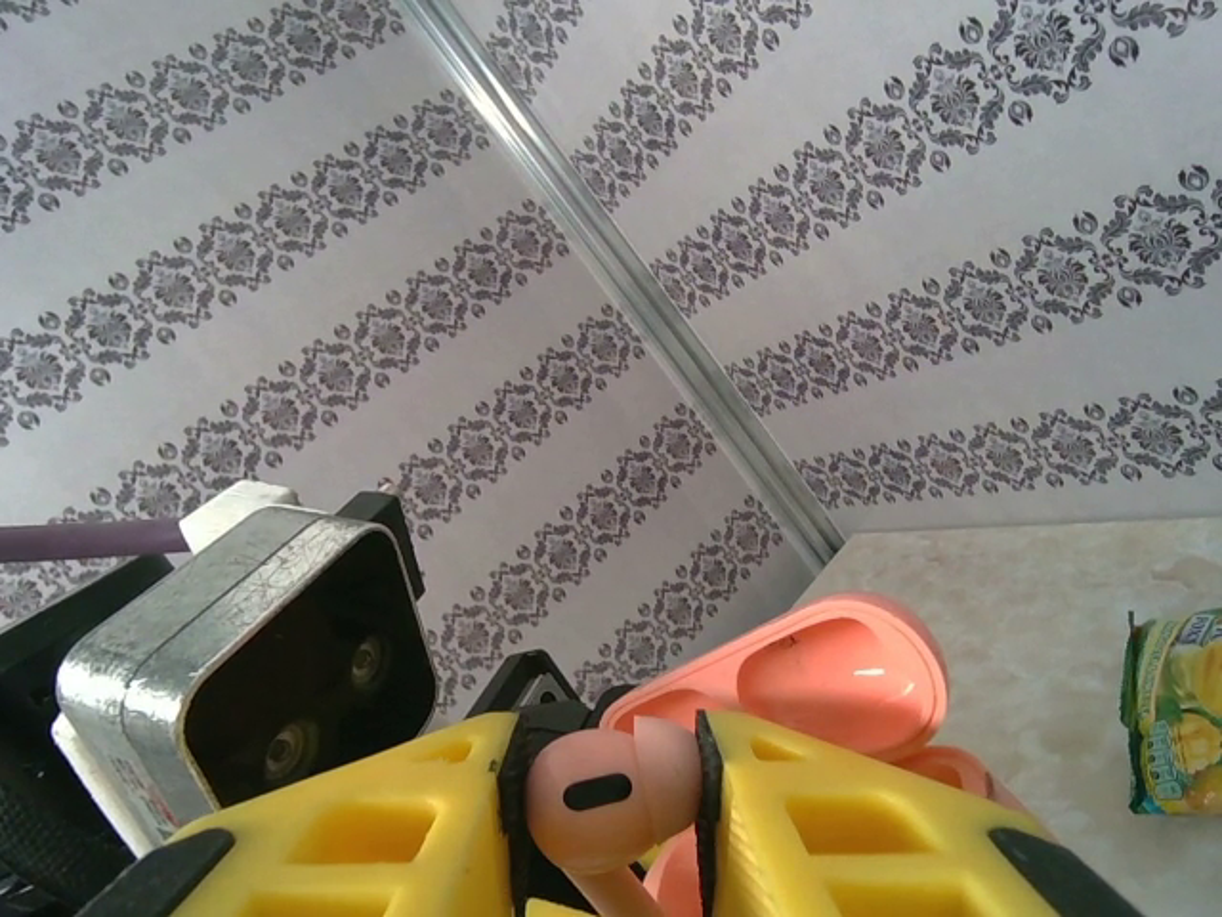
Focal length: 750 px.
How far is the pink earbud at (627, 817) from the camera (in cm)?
8.5
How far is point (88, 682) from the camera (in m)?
0.09
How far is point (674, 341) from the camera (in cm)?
81.8
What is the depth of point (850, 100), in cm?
51.5
